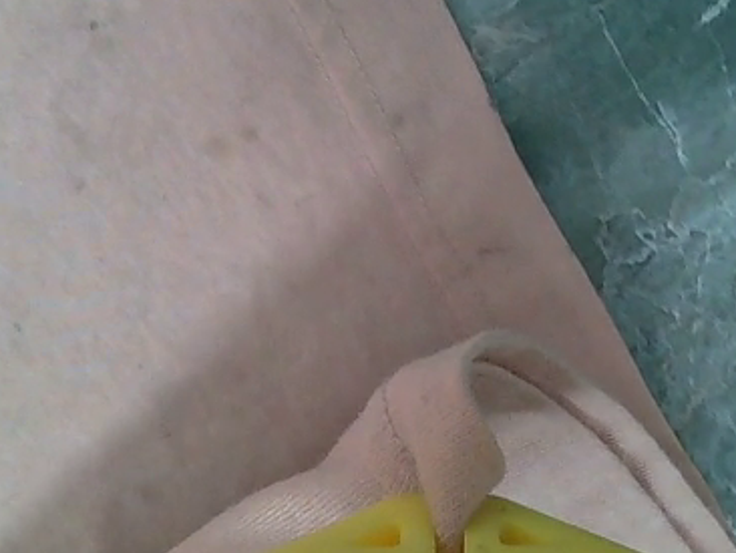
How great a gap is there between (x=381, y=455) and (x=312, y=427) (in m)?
0.044

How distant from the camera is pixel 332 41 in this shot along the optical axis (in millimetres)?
147

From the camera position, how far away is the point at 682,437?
0.486ft

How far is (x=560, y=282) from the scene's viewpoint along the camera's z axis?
0.147 metres

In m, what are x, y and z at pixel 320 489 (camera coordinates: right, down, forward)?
(-0.007, 0.034, 0.130)

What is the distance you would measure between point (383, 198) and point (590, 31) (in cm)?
4.9

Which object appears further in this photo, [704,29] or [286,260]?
[286,260]

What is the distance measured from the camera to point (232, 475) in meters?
0.169

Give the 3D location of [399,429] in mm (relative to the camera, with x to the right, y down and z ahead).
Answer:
(4, 21, 109)

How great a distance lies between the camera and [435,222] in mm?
149

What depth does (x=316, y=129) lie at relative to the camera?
0.151 metres

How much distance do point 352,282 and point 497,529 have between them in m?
0.080

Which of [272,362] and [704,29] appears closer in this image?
[704,29]

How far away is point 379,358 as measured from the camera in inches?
6.19

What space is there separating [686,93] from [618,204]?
2.3 centimetres

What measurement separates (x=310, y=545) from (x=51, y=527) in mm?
122

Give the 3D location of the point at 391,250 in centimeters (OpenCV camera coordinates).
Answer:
(0.5, -0.5, 15.2)

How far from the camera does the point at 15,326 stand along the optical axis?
172mm

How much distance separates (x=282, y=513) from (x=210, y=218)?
0.059m

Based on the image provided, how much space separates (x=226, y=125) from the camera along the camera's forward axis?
15.4 centimetres

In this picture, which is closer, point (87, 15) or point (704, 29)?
point (704, 29)
